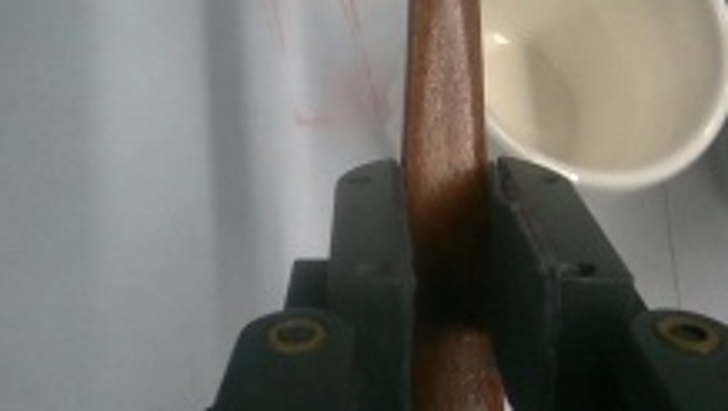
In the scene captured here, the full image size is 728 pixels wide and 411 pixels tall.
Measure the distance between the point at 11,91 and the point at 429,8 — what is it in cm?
14.0

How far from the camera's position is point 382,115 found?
8.10 inches

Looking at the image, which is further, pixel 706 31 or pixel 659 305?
pixel 659 305

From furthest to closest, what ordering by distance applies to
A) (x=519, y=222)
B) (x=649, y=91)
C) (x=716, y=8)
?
(x=649, y=91) > (x=716, y=8) > (x=519, y=222)

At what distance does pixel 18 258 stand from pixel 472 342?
136 millimetres

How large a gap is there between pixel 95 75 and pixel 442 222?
13.6 centimetres

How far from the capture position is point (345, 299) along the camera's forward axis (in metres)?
0.075

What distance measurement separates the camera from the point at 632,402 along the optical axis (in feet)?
0.219

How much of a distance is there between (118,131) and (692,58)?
0.143 metres

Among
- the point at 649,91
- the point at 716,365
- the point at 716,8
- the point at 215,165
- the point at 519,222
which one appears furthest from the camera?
the point at 215,165

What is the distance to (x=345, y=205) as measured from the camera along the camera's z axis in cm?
9.1

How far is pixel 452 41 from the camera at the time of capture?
9.6 cm

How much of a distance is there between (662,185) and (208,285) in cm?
13.4

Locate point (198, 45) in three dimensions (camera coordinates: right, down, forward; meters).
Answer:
(-0.046, -0.045, 0.201)

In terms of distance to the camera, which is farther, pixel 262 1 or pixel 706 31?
pixel 262 1

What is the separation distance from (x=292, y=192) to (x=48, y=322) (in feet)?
0.227

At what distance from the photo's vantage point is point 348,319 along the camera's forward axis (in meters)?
0.075

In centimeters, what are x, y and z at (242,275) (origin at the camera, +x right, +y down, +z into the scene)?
(-3.2, 1.8, 19.2)

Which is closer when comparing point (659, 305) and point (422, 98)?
point (422, 98)

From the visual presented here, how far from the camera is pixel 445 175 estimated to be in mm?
95

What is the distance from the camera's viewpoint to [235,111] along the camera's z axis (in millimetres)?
200

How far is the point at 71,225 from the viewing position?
0.189m

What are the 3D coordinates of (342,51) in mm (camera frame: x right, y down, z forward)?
(-6, -44, 207)
